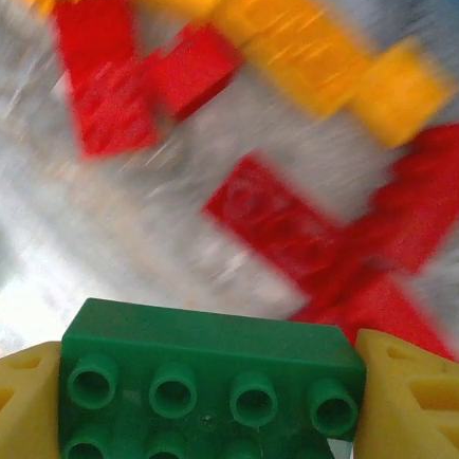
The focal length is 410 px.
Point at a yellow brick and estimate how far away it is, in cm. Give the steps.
Location: (280, 24)
Endpoints: (263, 71), (325, 5)
Size in the image = √((325 − 263)² + (71 − 5)²) = 91 px
Physical size ≈ 3.5 cm
Depth = focal length × physical size ÷ size in the image = 410 × 3.5 ÷ 91 = 15.8 cm
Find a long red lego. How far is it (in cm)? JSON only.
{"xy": [438, 179], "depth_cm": 15.8}
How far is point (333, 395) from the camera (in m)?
0.073
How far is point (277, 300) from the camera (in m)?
0.191
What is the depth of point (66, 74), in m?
0.164
